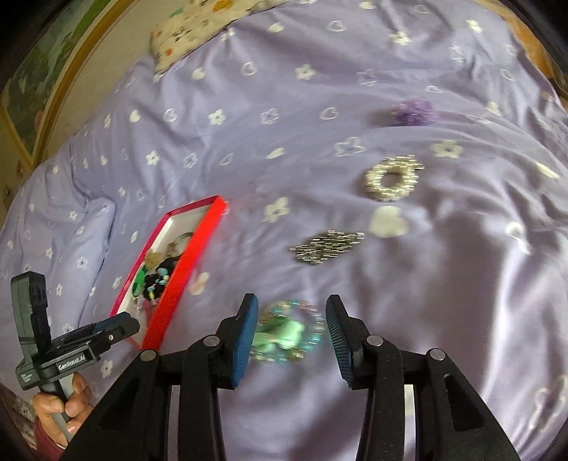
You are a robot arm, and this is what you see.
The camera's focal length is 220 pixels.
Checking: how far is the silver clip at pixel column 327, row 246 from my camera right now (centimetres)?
22 centimetres
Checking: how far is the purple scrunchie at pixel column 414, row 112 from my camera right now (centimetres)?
24 centimetres
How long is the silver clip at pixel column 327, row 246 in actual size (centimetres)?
7 centimetres
